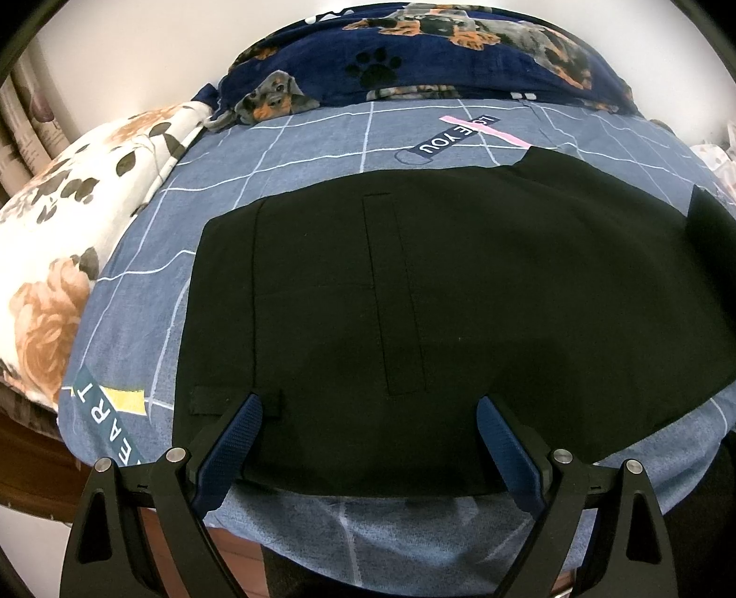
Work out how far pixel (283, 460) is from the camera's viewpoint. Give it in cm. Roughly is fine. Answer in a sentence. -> In camera coordinates, pixel (283, 460) has a depth of 10 cm.
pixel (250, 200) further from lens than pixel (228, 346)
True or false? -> True.
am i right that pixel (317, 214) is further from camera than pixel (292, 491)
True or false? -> True.
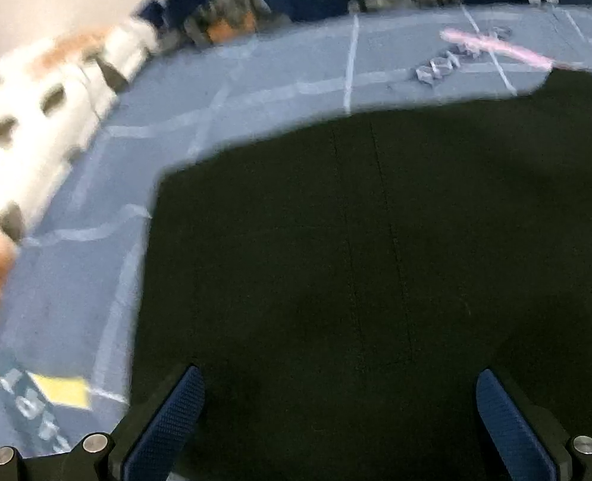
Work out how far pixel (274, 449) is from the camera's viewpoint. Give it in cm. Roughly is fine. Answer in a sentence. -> In camera coordinates, pixel (274, 449) has a depth of 11 cm.
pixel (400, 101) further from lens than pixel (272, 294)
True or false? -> True.
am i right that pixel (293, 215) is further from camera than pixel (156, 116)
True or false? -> False.
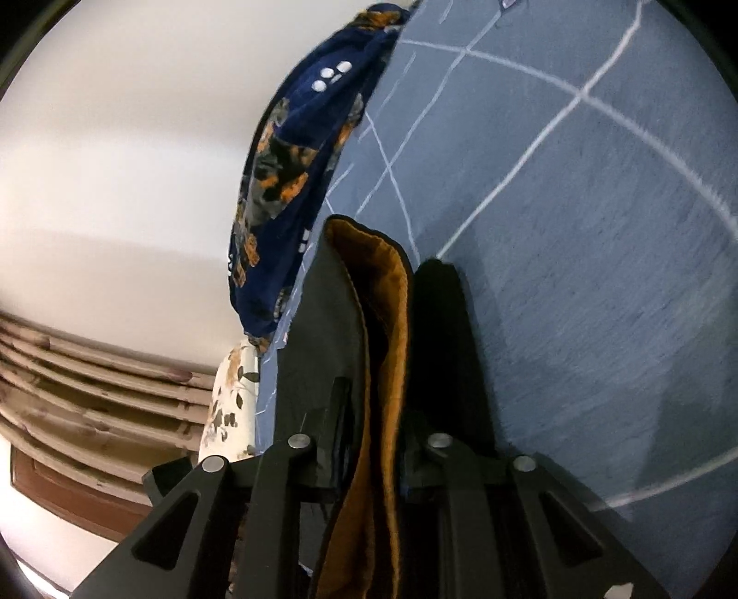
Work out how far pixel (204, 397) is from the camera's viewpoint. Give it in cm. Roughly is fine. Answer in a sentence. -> In camera coordinates, pixel (204, 397) has a depth of 112 cm.
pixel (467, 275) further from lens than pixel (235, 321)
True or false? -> False.
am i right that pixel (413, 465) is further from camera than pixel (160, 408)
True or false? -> False.
